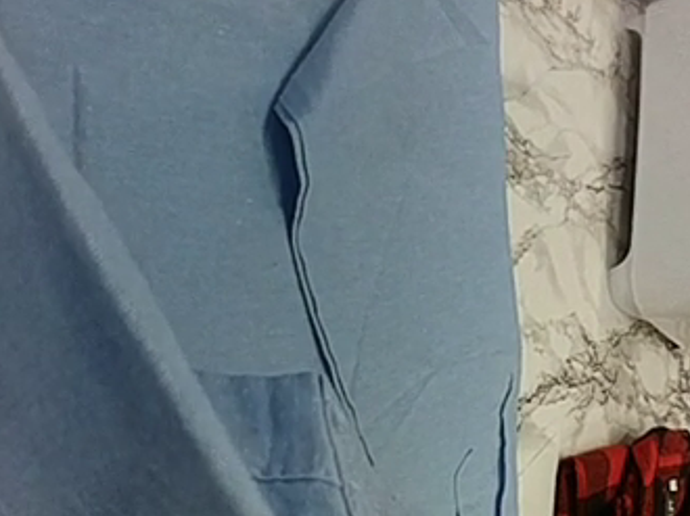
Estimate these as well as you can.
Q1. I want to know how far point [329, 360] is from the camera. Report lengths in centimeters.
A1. Close to 31.2 cm.

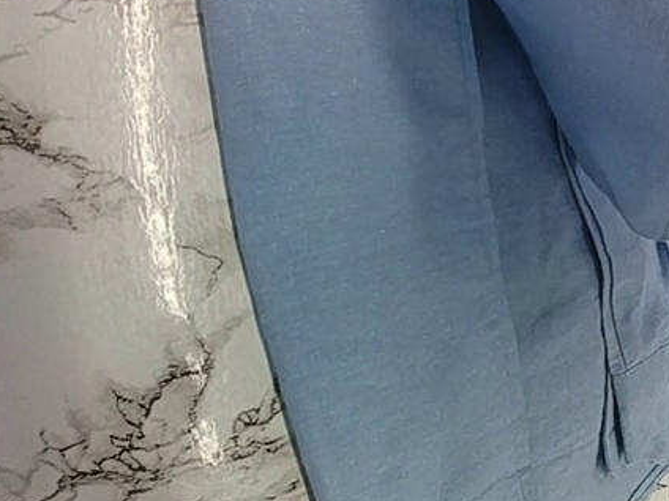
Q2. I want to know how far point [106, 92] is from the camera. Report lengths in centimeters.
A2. Close to 13.0 cm.

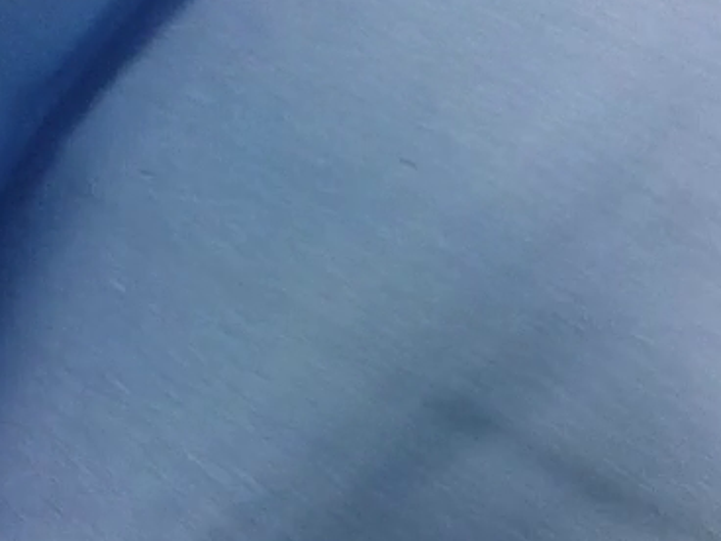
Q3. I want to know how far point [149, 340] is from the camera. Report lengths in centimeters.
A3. Close to 13.9 cm.

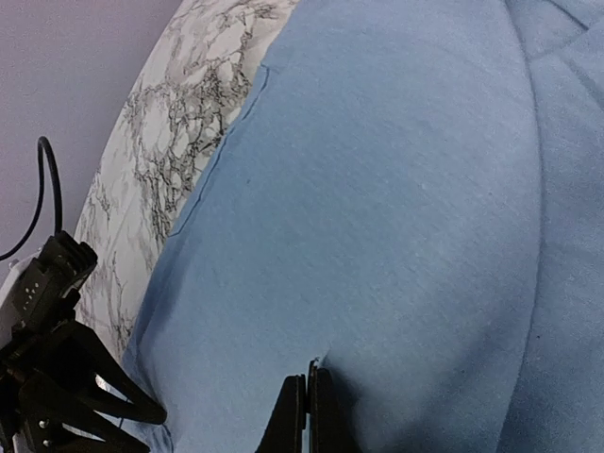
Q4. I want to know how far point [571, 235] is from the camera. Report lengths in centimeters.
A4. Close to 6.9 cm.

